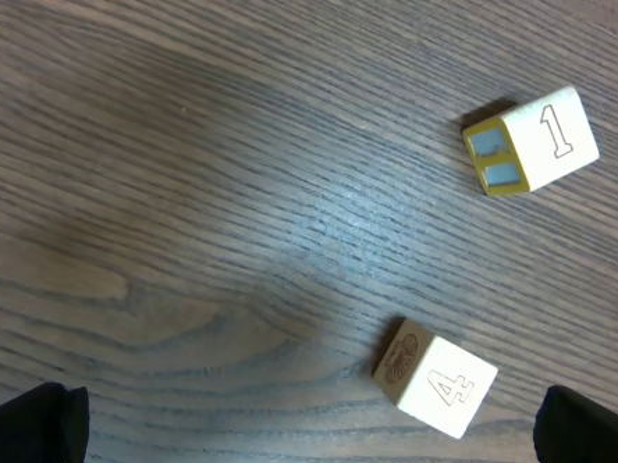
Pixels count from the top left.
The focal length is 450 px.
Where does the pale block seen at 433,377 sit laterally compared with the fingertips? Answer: Right: 5.1 cm.
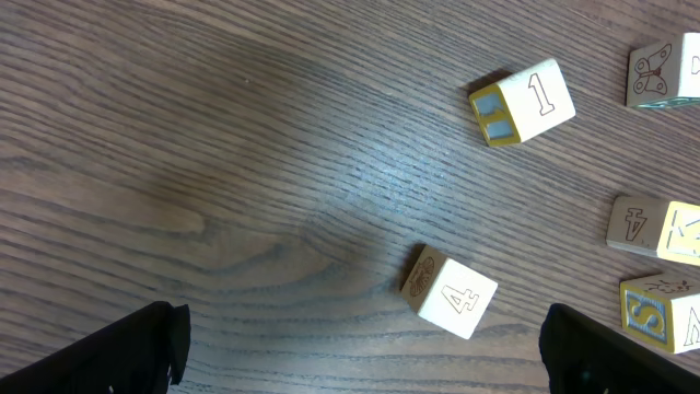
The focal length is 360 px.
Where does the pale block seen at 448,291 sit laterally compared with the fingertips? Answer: Right: 4.5 cm.
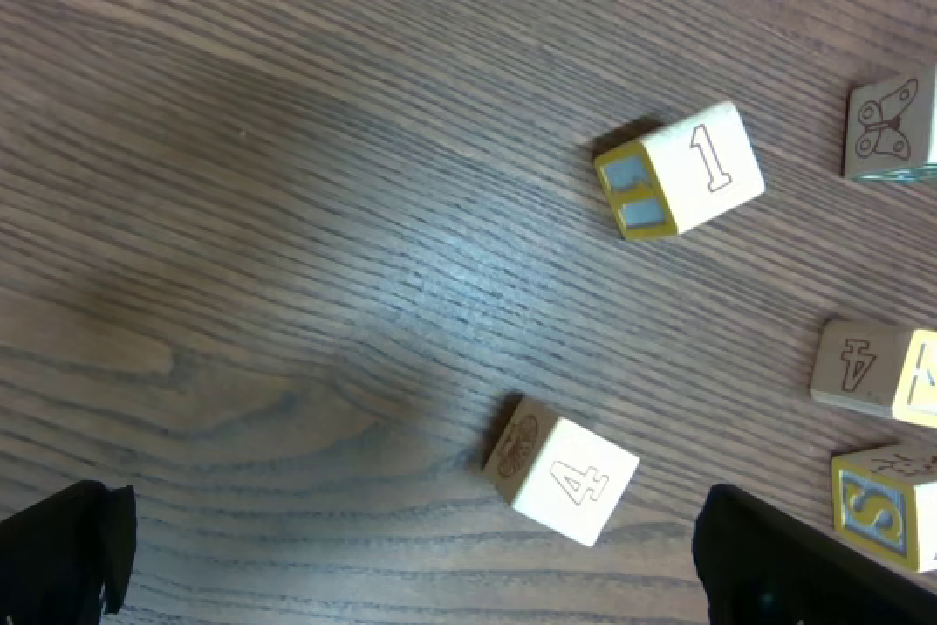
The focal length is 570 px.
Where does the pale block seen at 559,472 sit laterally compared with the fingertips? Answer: Right: 4.9 cm.
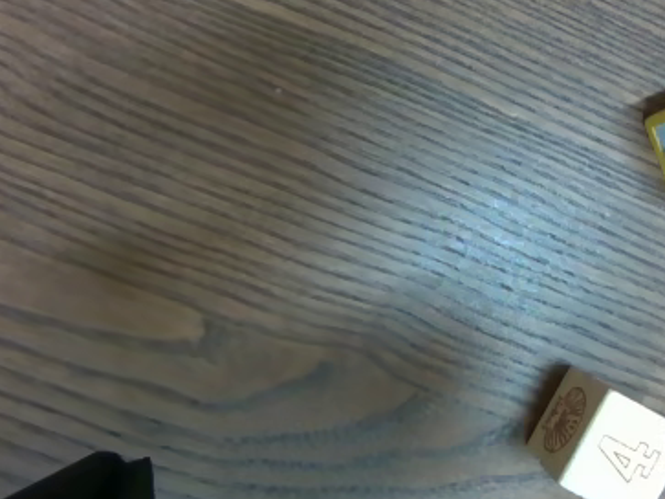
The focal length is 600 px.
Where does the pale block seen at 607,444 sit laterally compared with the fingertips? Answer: Right: 5.1 cm.
